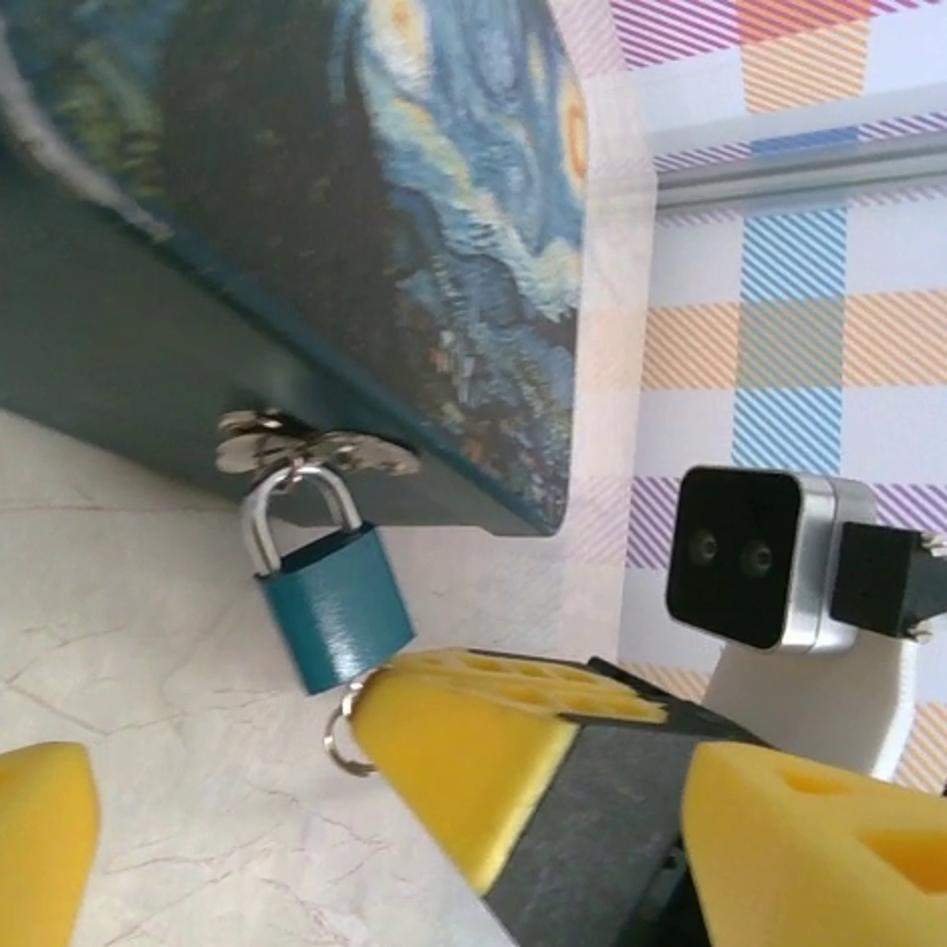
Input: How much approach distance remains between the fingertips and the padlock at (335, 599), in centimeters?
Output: 5.0 cm.
